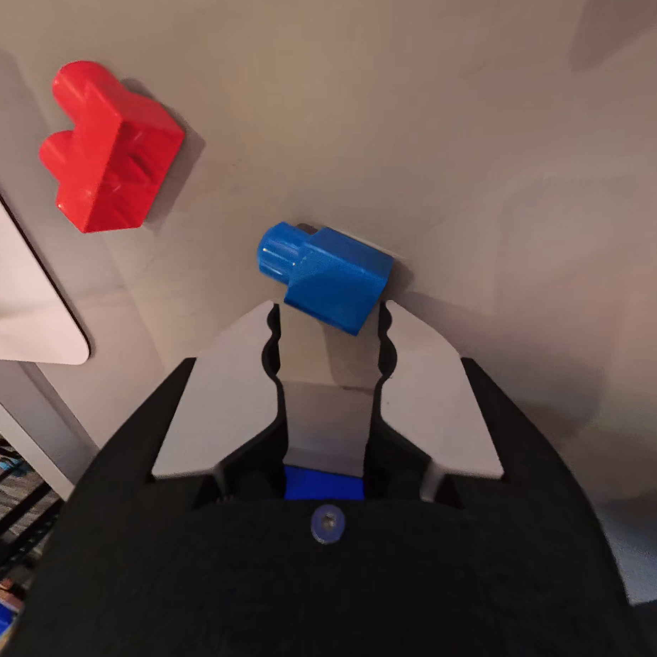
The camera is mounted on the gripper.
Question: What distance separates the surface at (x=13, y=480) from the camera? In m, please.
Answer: 2.812 meters

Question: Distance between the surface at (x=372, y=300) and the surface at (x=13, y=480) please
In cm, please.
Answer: 431.5 centimeters

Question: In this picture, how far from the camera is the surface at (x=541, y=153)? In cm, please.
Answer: 10.5 centimeters

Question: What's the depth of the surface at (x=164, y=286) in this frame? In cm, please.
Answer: 18.7 centimeters

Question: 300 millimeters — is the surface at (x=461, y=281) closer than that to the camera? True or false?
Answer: True

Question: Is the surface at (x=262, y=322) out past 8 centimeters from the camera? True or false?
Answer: True

